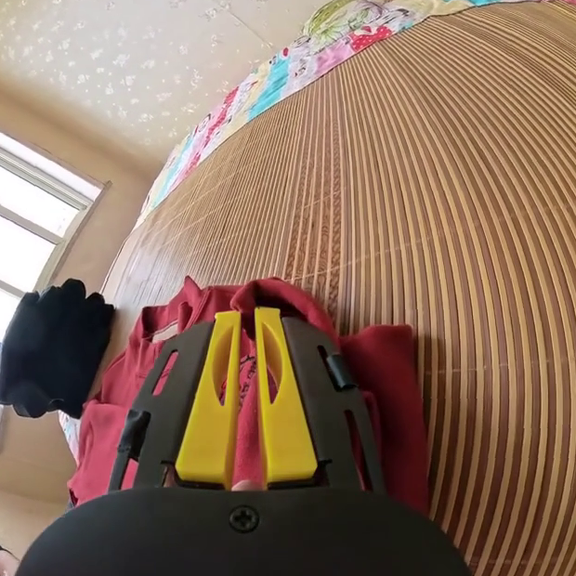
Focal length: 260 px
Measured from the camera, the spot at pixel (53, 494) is 85.5 cm away.
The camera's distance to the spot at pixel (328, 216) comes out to 24.3 cm.
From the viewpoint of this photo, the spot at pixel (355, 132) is 28.3 cm away.
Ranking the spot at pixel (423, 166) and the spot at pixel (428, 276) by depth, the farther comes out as the spot at pixel (423, 166).
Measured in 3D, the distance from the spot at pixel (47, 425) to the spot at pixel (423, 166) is 197.5 cm.
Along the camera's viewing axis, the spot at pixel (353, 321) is 17.3 cm out.
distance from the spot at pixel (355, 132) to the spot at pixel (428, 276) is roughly 21.8 cm
